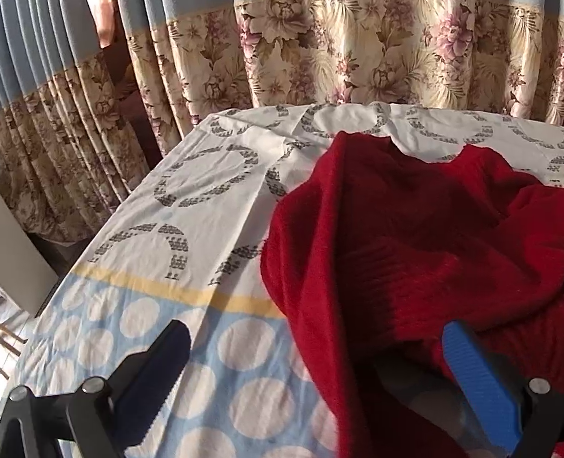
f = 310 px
the patterned cloth at (194, 201) camera depth:
16.2 inches.
extra depth of the point at (79, 377) over the point at (525, 284):
2.9 inches.
the point at (83, 407) depth:
2.3 inches.
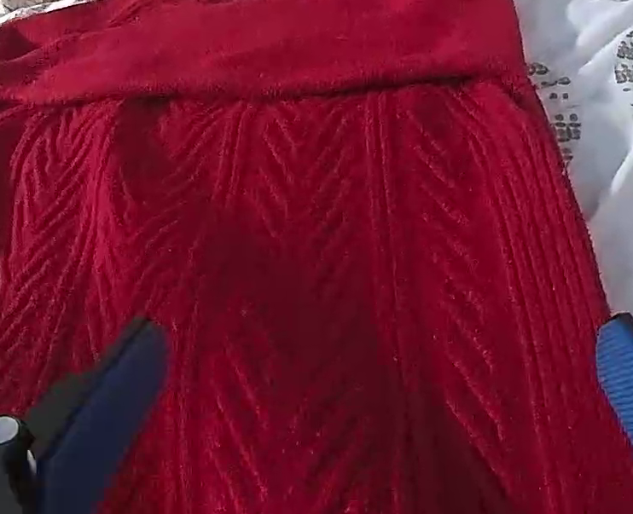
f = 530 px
the red knitted sweater at (309, 277) camera depth:
8.7 inches.
the point at (133, 274) depth:
8.9 inches.
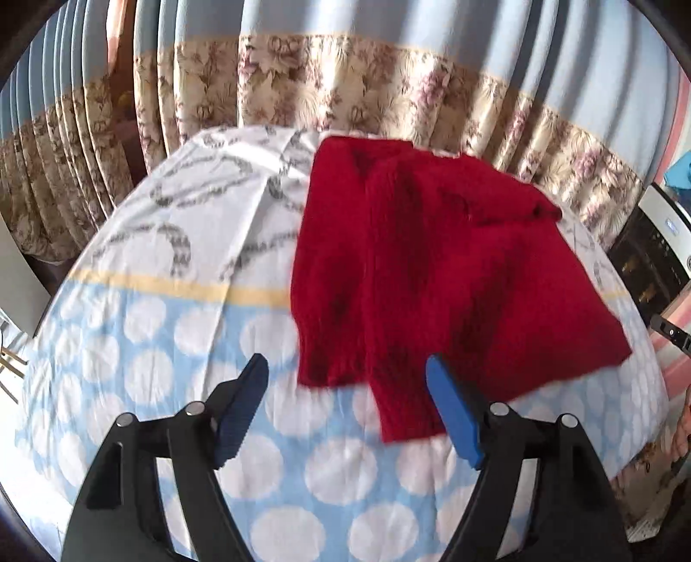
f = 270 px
the cloth-covered table at (181, 329) camera depth:
7.5 inches.
the red knitted sweater at (414, 268) depth:
9.4 inches.
